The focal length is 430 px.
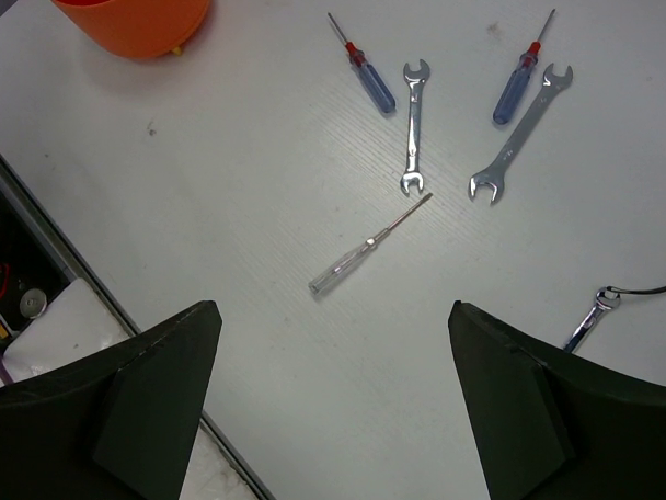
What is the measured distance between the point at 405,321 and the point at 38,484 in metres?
0.316

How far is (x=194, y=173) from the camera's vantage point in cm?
42.7

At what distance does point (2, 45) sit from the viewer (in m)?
0.514

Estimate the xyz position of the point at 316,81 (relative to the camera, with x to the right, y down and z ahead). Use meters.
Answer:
(-0.017, -0.167, 0.427)

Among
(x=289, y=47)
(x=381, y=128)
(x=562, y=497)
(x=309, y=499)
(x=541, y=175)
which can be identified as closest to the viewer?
(x=562, y=497)

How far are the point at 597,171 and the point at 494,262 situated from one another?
0.384 ft

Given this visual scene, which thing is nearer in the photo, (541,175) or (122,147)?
(541,175)

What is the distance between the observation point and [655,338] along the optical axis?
0.326m

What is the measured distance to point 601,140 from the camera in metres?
0.366

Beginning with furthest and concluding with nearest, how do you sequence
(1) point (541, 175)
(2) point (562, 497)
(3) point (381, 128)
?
(3) point (381, 128), (1) point (541, 175), (2) point (562, 497)

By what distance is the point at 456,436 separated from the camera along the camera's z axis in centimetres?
33.4

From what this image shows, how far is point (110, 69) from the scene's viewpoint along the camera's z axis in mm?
476

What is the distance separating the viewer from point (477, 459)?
328 mm

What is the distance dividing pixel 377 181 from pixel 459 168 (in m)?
0.073

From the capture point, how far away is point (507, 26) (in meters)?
0.405

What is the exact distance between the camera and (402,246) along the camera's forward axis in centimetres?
37.5

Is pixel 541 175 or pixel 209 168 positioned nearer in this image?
pixel 541 175

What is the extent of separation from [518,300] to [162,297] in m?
0.315

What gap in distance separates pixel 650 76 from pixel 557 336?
0.795 feet

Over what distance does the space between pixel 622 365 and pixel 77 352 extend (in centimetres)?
46.8

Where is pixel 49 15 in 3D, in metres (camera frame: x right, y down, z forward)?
(-0.340, -0.281, 0.511)

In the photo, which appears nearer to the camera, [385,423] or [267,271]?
[385,423]

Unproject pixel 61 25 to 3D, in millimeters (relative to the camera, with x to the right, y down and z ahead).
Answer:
(-321, -266, 505)
